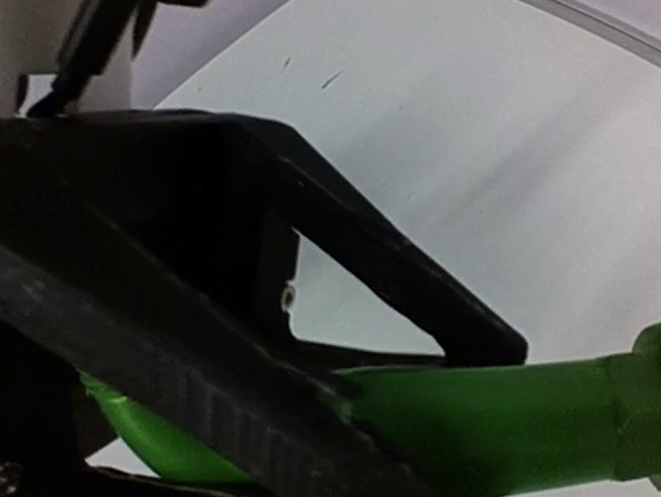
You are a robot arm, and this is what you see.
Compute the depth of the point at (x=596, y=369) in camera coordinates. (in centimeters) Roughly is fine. 7 centimeters.
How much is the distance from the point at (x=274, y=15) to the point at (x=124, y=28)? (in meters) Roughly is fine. 0.54 meters or so.
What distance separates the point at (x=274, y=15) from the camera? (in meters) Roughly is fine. Approximately 0.60 meters.
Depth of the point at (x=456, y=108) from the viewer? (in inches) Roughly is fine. Approximately 17 inches.
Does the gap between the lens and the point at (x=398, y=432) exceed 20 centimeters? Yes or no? No
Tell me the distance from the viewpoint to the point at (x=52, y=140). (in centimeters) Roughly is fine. Looks like 8 centimeters.
